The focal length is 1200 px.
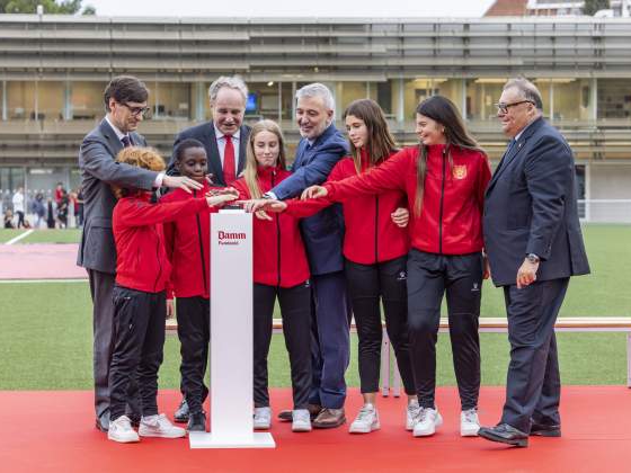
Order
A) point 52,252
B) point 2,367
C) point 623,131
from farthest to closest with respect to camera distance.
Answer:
1. point 623,131
2. point 52,252
3. point 2,367

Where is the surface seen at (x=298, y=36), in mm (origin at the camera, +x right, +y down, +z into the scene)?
(-874, -10014, 59953)

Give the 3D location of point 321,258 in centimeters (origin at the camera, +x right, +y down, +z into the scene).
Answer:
(4, 14, 758)

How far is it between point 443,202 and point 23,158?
5337cm

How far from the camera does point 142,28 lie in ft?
197

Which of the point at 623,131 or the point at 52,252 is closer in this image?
the point at 52,252

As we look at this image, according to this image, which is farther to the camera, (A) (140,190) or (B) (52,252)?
(B) (52,252)

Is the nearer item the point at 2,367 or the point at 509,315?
the point at 509,315

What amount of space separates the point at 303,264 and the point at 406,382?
100 cm

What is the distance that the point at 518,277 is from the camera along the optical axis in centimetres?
687

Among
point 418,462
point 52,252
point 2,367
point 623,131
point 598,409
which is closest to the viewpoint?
point 418,462

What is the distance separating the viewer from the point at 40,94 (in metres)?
59.7

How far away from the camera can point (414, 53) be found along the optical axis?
60319 mm

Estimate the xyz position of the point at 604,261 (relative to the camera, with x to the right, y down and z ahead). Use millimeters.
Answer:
(6073, 533, 25084)

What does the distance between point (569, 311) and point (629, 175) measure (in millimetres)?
46442

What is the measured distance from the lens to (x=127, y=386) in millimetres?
7206

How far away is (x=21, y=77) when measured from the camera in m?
58.7

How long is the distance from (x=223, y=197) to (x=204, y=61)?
53.9m

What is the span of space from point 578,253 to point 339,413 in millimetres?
1832

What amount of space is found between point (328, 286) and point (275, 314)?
6590 mm

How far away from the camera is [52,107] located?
59727 mm

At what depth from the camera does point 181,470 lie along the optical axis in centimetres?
628

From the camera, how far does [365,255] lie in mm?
7407
